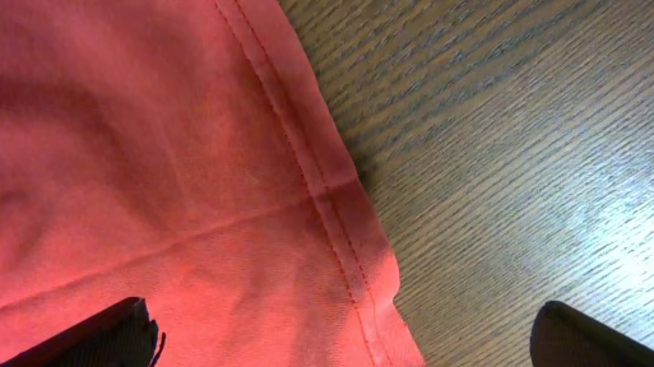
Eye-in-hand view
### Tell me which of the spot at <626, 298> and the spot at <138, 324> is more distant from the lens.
The spot at <626, 298>.

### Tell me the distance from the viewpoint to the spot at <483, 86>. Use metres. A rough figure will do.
0.13 m.

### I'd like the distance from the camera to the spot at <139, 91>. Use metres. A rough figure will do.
0.14 m.

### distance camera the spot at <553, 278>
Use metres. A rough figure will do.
0.15 m.

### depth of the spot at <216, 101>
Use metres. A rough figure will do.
0.14 m.

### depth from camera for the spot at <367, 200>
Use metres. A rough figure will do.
0.15 m.

